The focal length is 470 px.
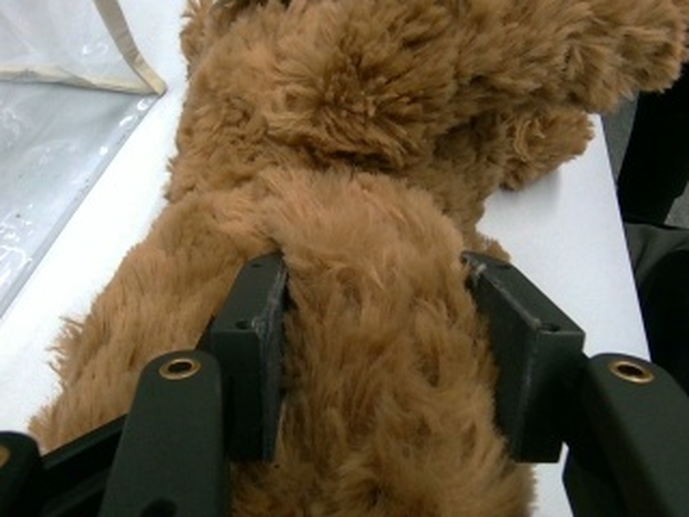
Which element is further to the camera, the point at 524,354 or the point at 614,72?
the point at 614,72

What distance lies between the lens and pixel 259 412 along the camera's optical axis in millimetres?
74

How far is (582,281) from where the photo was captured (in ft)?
0.73

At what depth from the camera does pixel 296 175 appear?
0.13 m

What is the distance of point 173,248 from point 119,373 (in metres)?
0.04

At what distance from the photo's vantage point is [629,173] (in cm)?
47.4

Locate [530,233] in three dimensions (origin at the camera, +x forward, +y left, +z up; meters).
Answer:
(0.239, -0.094, 0.013)

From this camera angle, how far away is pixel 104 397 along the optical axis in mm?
87

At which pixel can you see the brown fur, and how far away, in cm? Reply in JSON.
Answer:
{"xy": [395, 110], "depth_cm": 14.4}

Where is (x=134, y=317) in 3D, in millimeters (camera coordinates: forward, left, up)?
(96, 44, -12)

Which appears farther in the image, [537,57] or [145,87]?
[145,87]

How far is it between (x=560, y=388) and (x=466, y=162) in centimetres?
11.5

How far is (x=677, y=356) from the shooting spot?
270 mm

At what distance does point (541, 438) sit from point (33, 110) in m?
0.35

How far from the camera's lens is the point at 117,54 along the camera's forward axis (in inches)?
11.59

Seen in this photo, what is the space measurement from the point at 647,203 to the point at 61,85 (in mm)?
538

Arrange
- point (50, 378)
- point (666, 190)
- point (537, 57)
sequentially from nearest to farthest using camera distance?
point (537, 57) < point (50, 378) < point (666, 190)

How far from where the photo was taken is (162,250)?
0.11 m
